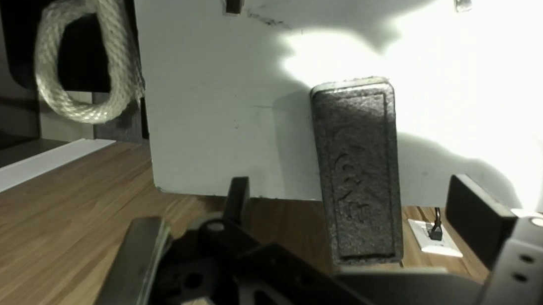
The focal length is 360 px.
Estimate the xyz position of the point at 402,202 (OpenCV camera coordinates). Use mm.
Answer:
(97, 37, 267)

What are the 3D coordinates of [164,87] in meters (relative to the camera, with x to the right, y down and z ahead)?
(-0.079, -0.048, 0.274)

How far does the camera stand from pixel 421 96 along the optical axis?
24.5 centimetres

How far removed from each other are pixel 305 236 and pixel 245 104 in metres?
0.574

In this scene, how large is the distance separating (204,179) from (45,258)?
1.723 feet

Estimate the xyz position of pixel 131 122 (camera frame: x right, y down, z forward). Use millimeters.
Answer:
(-518, -112, 1373)

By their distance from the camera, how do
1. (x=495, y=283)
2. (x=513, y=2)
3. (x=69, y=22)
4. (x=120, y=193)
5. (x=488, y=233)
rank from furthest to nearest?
(x=120, y=193), (x=69, y=22), (x=513, y=2), (x=488, y=233), (x=495, y=283)

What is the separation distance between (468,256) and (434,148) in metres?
0.598

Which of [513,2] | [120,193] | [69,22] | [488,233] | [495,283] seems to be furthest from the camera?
[120,193]

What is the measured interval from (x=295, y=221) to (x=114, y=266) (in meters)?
0.777

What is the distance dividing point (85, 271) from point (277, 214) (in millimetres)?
417

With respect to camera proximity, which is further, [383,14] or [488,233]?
[383,14]

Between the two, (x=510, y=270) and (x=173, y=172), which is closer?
(x=510, y=270)

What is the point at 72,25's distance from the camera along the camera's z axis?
32.3cm

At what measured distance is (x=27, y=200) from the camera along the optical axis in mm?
863

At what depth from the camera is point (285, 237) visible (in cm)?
78.2

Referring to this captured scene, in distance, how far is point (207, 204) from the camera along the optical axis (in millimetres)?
901

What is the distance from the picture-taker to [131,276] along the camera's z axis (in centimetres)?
9.1

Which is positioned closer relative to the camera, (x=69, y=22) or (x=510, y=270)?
(x=510, y=270)

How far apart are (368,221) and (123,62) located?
21.8cm

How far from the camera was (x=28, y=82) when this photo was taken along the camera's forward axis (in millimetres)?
336

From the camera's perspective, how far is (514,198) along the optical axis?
253 mm

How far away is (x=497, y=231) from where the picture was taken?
12.3 centimetres
